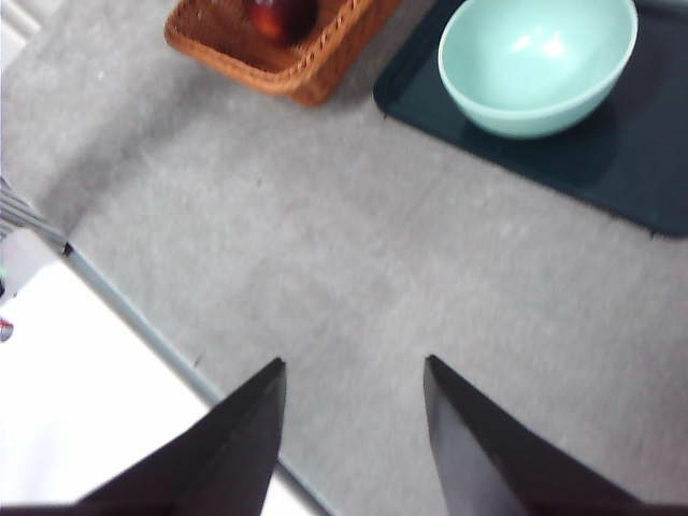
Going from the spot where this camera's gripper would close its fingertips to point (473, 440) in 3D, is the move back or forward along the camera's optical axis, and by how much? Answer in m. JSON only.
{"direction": "back", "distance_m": 0.040}

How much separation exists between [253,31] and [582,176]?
0.35 meters

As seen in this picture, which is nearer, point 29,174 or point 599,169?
point 599,169

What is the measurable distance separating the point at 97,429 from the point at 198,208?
201 mm

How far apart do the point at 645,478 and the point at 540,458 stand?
0.24 meters

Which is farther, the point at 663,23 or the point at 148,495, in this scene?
the point at 663,23

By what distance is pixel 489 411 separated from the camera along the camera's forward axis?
9.2 cm

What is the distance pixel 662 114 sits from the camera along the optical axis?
0.33 m

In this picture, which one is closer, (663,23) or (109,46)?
(663,23)

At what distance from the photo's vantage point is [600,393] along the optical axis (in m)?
0.28

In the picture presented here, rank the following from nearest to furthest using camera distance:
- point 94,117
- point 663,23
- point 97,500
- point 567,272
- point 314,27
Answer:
1. point 97,500
2. point 567,272
3. point 663,23
4. point 314,27
5. point 94,117

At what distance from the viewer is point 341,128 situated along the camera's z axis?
1.380 feet

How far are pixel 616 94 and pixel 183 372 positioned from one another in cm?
38.5

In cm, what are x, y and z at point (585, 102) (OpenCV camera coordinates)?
(14.0, -9.3, 29.3)

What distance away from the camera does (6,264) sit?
1.660 ft

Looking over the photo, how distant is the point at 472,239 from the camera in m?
0.34

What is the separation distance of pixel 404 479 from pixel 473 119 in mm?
242

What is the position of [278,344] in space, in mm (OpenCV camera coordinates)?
(-55, 66, 362)

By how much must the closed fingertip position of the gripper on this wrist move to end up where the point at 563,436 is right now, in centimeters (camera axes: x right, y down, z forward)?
(11.9, 7.3, 15.4)

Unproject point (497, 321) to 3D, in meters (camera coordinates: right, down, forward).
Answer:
(0.093, 0.042, 0.314)

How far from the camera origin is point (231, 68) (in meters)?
0.41

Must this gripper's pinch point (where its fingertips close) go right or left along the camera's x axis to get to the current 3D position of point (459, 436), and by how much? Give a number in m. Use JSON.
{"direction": "right", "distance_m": 0.019}

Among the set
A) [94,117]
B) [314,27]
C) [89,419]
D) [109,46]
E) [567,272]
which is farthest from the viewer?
[109,46]

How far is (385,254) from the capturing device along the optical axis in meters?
0.36

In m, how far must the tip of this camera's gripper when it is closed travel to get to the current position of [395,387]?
0.21

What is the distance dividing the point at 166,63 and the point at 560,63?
411 millimetres

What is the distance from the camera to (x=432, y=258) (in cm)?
34.5
